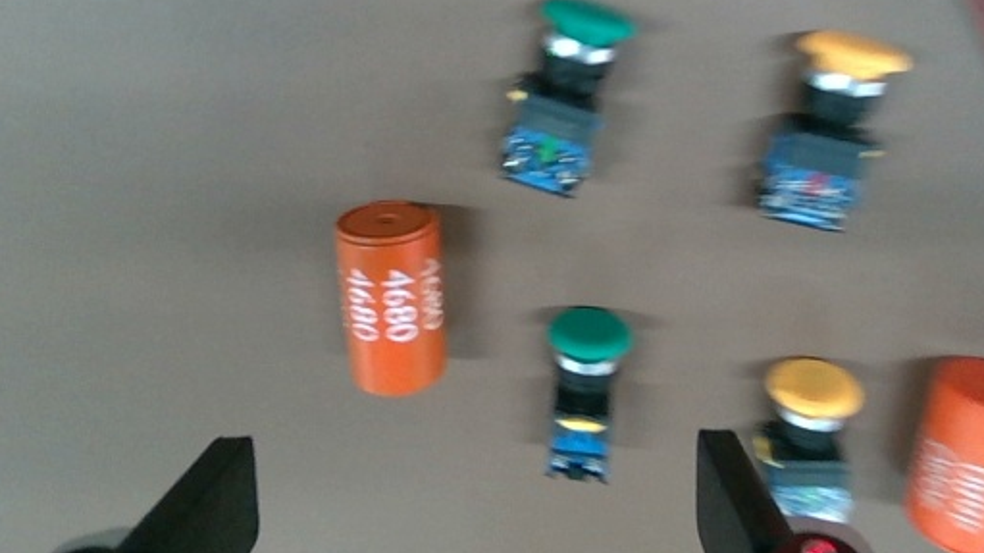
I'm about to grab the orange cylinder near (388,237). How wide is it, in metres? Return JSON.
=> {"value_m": 0.045}
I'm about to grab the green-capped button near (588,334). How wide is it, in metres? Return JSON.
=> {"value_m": 0.038}
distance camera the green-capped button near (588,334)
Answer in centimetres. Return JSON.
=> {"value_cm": 34.7}
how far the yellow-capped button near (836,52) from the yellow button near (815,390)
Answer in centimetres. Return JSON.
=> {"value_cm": 15.7}
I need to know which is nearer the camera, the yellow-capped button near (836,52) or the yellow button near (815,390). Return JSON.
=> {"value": "yellow-capped button"}
